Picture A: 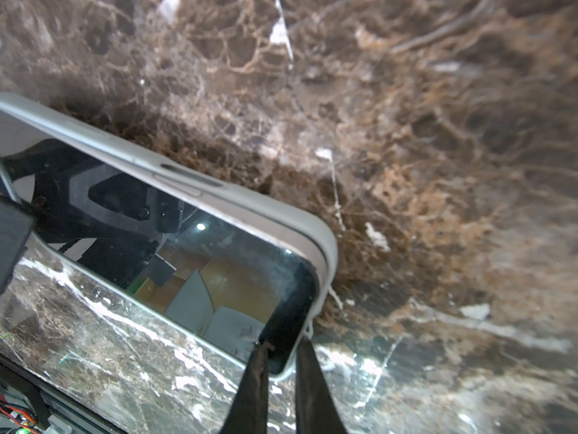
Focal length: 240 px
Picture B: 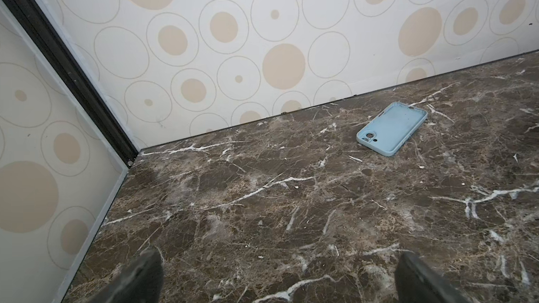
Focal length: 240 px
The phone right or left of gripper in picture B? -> right
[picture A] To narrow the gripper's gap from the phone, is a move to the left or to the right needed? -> left
